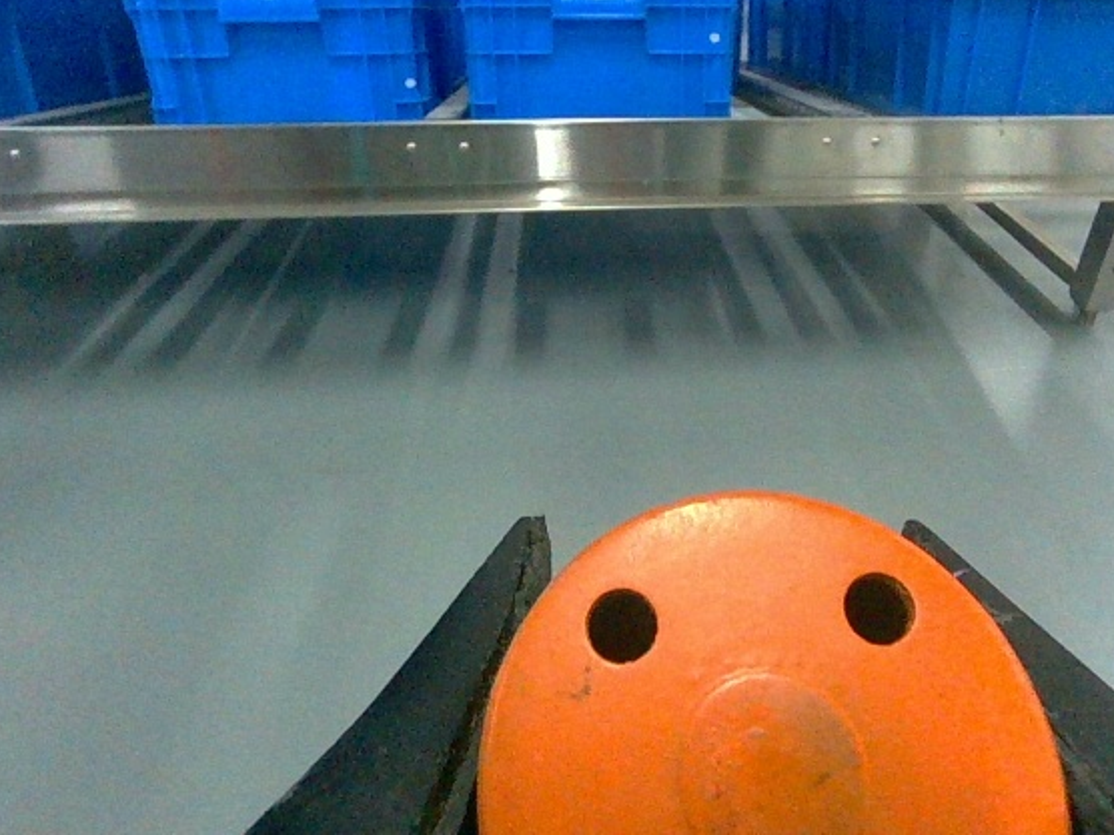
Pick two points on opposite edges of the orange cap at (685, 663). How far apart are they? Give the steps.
Physical size ≈ 4.3 cm
Opposite edges: (503, 663), (1018, 663)
Apparent size = 1018 - 503 = 515 px
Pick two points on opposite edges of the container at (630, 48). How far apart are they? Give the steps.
Physical size ≈ 29.3 cm
Opposite edges: (467, 48), (734, 48)
Apparent size = 734 - 467 = 267 px
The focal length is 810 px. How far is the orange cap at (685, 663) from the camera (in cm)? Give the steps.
Distance from the camera = focal length × physical size / apparent size = 810 × 4.3 / 515 = 6.8 cm
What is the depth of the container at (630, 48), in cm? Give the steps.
Distance from the camera = focal length × physical size / apparent size = 810 × 29.3 / 267 = 88.9 cm
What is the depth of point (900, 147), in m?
0.934
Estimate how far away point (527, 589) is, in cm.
7.1
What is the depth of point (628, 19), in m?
0.884
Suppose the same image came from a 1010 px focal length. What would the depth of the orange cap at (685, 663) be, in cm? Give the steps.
Distance from the camera = focal length × physical size / apparent size = 1010 × 4.3 / 515 = 8.4 cm
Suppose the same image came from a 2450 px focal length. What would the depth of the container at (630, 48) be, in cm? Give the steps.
Distance from the camera = focal length × physical size / apparent size = 2450 × 29.3 / 267 = 268.9 cm
